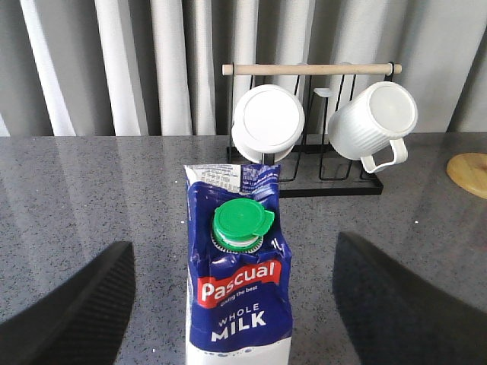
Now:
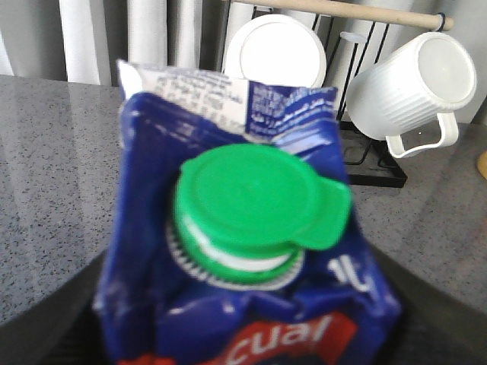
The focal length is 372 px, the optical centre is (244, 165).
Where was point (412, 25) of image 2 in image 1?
[370, 73]
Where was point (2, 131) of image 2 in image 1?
[78, 181]
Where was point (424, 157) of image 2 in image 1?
[401, 167]
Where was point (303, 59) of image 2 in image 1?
[287, 115]
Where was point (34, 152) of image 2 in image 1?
[104, 195]
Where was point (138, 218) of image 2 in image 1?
[204, 232]
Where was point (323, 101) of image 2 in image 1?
[272, 174]
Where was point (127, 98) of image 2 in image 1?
[191, 184]
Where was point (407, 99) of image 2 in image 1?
[367, 132]
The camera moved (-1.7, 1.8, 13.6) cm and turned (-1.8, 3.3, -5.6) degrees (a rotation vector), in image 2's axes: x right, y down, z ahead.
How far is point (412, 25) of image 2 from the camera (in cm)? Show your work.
Same point in image 1: (370, 73)
Lens distortion: small
With the camera's turn undone = (370, 73) rotated by (1.8, -3.3, 5.6) degrees = (356, 74)
Shift in x = 356 - 412 = -56 px
Pixels from centre = 356 - 244 = 112 px
Depth = (focal length × move right - pixels from centre × move ahead) / shift = (372 × (-1.7) - 112 × 13.6) / (-56) = (-632.4 - 1523.2) / (-56) = -2155.6 / (-56) = 38.5 cm
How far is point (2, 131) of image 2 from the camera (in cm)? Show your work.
Same point in image 1: (78, 181)
Lens distortion: small
With the camera's turn undone = (78, 181) rotated by (1.8, -3.3, 5.6) degrees = (51, 152)
Shift in x = 51 - 2 = 49 px
Pixels from centre = 51 - 244 = -193 px
Depth = (focal length × move right - pixels from centre × move ahead) / shift = (372 × (-1.7) - (-193) × 13.6) / 49 = (-632.4 - (-2624.8)) / 49 = 1992.4 / 49 = 40.7 cm
